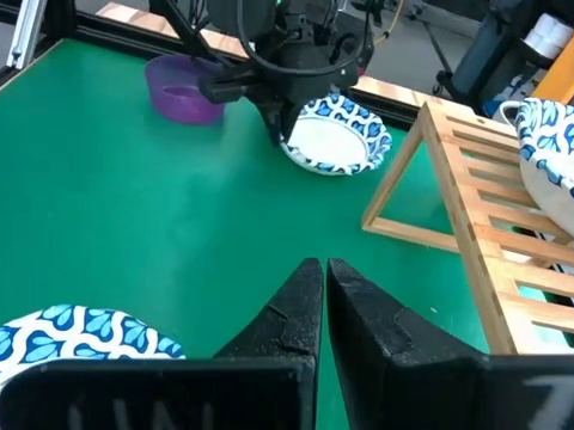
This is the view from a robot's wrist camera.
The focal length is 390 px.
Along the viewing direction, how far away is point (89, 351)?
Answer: 27.7 centimetres
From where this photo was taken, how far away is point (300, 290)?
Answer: 8.3 centimetres
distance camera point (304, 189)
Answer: 49.7 centimetres
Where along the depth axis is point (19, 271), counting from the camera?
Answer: 32.6 centimetres
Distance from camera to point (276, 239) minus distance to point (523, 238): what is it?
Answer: 18.0 centimetres
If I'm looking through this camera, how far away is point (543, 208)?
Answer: 24.6 centimetres
